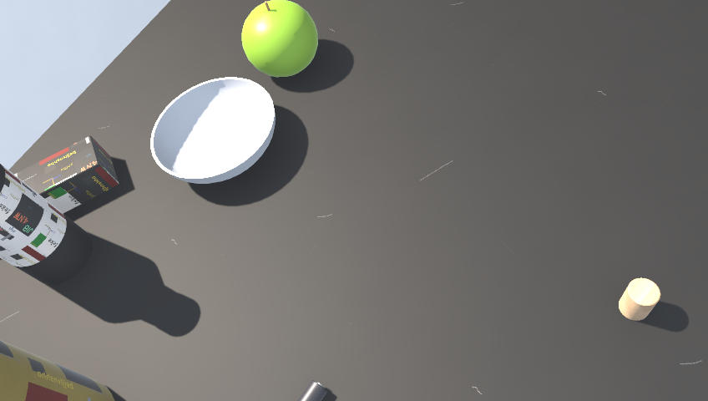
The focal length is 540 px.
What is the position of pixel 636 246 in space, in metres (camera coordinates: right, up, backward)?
(0.218, -0.036, -0.412)

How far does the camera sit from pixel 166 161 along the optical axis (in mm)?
522

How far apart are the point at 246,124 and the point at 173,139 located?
75mm

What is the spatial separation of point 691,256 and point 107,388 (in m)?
0.462

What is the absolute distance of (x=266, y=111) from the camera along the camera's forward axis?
0.537m

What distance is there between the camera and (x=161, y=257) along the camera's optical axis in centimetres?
49.2

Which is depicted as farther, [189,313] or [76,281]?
[76,281]

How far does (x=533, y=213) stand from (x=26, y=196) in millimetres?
417

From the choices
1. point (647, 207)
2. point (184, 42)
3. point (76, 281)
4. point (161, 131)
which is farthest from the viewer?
point (184, 42)

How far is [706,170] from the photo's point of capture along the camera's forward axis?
435mm

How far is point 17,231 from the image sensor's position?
1.422ft

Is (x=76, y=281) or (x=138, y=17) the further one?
(x=138, y=17)

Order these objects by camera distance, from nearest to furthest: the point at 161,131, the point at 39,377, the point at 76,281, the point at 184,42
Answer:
the point at 39,377
the point at 76,281
the point at 161,131
the point at 184,42

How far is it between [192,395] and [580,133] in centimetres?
39.4

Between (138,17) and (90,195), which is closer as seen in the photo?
(90,195)

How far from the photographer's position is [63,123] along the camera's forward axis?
0.618m

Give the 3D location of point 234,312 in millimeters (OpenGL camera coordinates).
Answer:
(-100, -93, -448)

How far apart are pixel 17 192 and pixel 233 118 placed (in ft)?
0.692

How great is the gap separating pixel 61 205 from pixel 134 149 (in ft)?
0.296

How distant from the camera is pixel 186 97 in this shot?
21.73 inches

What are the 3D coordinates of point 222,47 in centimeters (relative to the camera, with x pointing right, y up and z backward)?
(-15.6, 18.2, -63.6)

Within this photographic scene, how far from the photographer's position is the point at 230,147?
1.780 ft

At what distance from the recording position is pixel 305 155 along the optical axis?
20.59 inches
